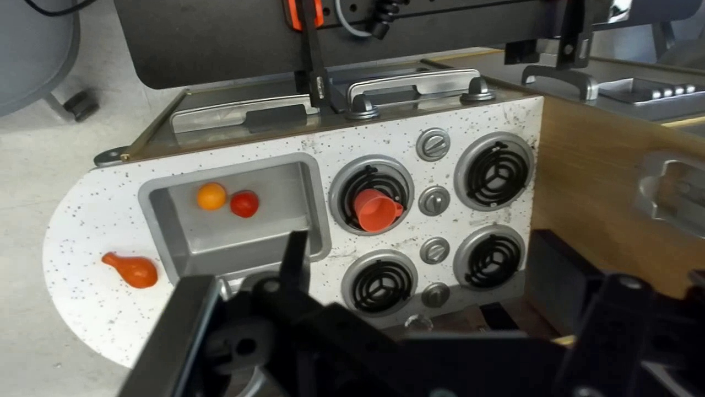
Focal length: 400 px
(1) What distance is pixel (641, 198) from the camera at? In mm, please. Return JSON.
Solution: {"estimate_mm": 430}
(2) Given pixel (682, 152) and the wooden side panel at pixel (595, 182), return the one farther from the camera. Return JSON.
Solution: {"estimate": "wooden side panel at pixel (595, 182)"}
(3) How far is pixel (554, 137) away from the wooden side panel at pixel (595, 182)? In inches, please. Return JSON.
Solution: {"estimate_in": 3.7}
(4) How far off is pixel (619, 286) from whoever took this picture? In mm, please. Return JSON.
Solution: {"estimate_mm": 104}
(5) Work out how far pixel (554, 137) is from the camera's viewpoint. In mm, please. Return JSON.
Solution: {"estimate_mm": 586}
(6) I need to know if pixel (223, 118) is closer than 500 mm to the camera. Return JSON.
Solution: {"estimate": false}
